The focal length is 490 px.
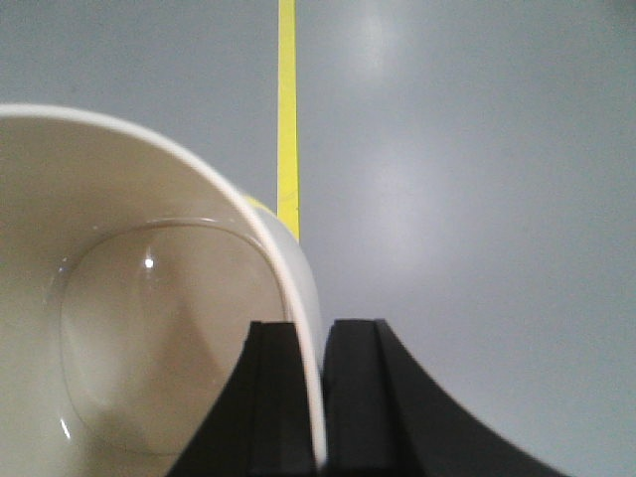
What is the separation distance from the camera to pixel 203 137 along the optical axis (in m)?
1.415

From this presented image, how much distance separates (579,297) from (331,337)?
3.840 feet

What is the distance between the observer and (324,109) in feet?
4.892

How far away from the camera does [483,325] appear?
3.617ft

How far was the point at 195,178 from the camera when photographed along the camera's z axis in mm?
143

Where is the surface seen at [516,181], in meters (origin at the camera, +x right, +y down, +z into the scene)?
(0.535, -0.110, 1.329)

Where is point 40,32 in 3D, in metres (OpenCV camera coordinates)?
(-0.942, -0.647, 1.684)

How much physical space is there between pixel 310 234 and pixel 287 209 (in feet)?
0.328

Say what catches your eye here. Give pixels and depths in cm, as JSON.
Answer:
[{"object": "white bin", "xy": [150, 297], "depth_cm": 19.4}]

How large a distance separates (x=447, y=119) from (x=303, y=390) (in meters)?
1.465

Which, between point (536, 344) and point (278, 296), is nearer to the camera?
point (278, 296)

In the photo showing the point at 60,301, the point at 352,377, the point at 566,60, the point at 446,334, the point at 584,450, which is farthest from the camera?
the point at 566,60

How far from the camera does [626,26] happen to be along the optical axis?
1.436m

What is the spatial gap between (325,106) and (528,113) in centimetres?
60.5

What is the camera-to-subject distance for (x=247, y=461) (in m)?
0.073

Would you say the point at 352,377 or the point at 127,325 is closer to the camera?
the point at 352,377

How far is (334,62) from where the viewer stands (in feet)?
5.310

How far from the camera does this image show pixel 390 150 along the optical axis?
139.3 centimetres
